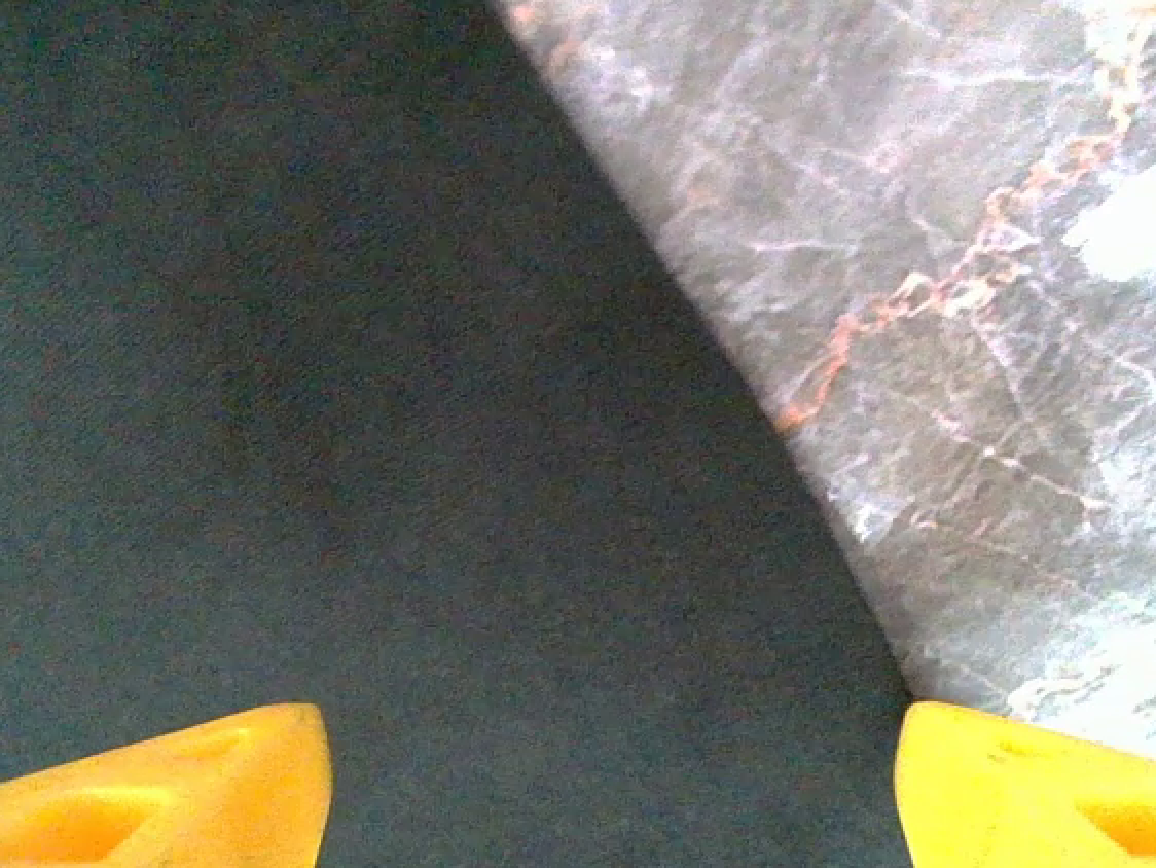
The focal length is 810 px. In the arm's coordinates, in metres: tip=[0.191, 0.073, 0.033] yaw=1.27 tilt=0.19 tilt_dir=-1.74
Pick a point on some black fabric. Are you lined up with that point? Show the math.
Black fabric: at (342, 412)
Spot straight below the gripper: (640, 621)
Gap right in the image: about -0.039 m
Gap up in the image: about 0.030 m
Image right, in the arm's axes = (cos(yaw), sin(yaw)) = (cos(1.27), sin(1.27)) = (0.296, 0.955)
Image up, in the arm's axes = (-sin(yaw), cos(yaw)) = (-0.955, 0.296)
Move = gap right * image right + gap up * image up = -0.039 * (0.296, 0.955) + 0.030 * (-0.955, 0.296) = (-0.040, -0.028) m
Goal = tip + move = (0.191, 0.073) + (-0.040, -0.028) = (0.151, 0.045) m
Length of the move = sqrt((-0.040)^2 + (-0.028)^2) = 0.049 m
Lined up (within 0.02 m)? 0.049 >= 0.02, so no
